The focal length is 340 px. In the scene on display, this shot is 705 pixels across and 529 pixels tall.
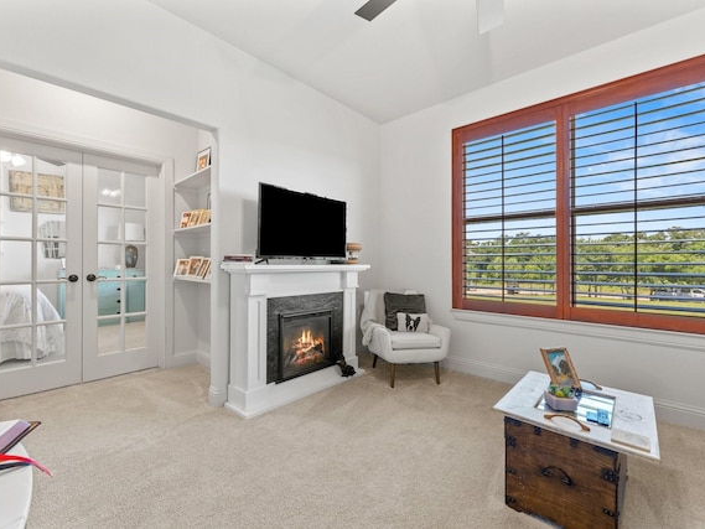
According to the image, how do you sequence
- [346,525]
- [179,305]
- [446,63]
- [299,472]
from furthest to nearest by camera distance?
[179,305] → [446,63] → [299,472] → [346,525]

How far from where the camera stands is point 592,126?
9.04 ft

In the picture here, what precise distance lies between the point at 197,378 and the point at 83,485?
1.51 metres

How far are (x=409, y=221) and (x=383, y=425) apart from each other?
2228 millimetres

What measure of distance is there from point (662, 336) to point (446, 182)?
211 cm

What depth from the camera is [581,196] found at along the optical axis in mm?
2813

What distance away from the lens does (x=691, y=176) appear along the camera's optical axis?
7.84 feet

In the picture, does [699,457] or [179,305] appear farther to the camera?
[179,305]

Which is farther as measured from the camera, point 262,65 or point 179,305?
point 179,305

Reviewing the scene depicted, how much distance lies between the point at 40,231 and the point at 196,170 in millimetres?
1436

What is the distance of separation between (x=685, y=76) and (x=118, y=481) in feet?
14.0

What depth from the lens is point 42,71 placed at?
5.96 feet

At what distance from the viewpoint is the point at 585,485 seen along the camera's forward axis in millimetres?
1413

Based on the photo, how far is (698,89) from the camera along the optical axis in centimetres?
238

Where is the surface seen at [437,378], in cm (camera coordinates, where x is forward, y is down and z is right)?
(306, 102, 76)

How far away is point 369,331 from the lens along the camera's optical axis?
328cm

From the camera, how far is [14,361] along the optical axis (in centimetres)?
263

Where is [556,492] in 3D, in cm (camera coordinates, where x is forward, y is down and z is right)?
(148, 97, 87)

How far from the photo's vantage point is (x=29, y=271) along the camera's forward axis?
8.78ft

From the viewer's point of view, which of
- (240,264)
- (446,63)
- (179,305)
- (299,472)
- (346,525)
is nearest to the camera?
(346,525)

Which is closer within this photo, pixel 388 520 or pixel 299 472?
pixel 388 520

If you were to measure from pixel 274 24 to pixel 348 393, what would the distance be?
2871mm

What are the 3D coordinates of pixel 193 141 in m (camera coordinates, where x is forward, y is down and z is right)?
(3.58, -1.31, -1.70)
